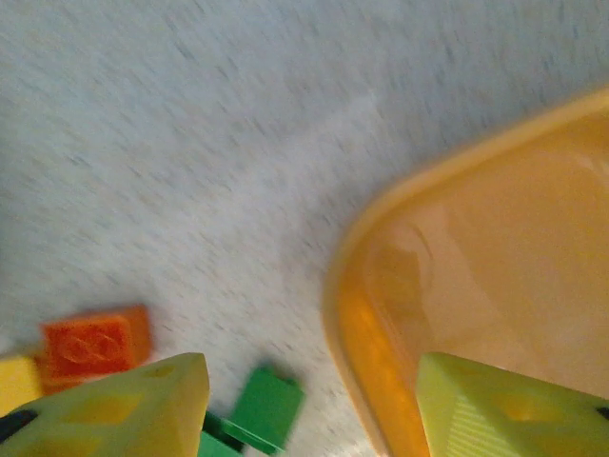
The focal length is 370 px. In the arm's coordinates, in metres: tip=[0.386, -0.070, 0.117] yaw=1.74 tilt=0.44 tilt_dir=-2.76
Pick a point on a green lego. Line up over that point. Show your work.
Green lego: at (261, 421)
Where the gripper would land: (329, 291)
Offset right in the picture: about -0.032 m
Offset up in the picture: about -0.058 m
Picture right, in the arm's axes = (cos(yaw), sin(yaw)) = (cos(1.74), sin(1.74)) = (-0.168, 0.986)
Picture up, in the arm's axes = (-sin(yaw), cos(yaw)) = (-0.986, -0.168)
Move = offset right * picture right + offset up * picture up = -0.032 * (-0.168, 0.986) + (-0.058) * (-0.986, -0.168) = (0.063, -0.022) m
Goal = tip + move = (0.386, -0.070) + (0.063, -0.022) = (0.449, -0.092) m
Distance to move = sqrt(0.063^2 + (-0.022)^2) = 0.067 m
Lined up before moving (within 0.02 m)? 0.067 >= 0.02, so no
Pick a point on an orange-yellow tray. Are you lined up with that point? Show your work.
Orange-yellow tray: at (479, 261)
Where the gripper would land: (329, 291)
Offset right in the picture: about 0.077 m
Offset up in the picture: about 0.016 m
Picture right, in the arm's axes = (cos(yaw), sin(yaw)) = (cos(1.74), sin(1.74)) = (-0.168, 0.986)
Picture up, in the arm's axes = (-sin(yaw), cos(yaw)) = (-0.986, -0.168)
Move = offset right * picture right + offset up * picture up = 0.077 * (-0.168, 0.986) + 0.016 * (-0.986, -0.168) = (-0.029, 0.073) m
Goal = tip + move = (0.386, -0.070) + (-0.029, 0.073) = (0.357, 0.003) m
Distance to move = sqrt((-0.029)^2 + 0.073^2) = 0.079 m
Lined up (within 0.02 m)? 0.079 >= 0.02, so no
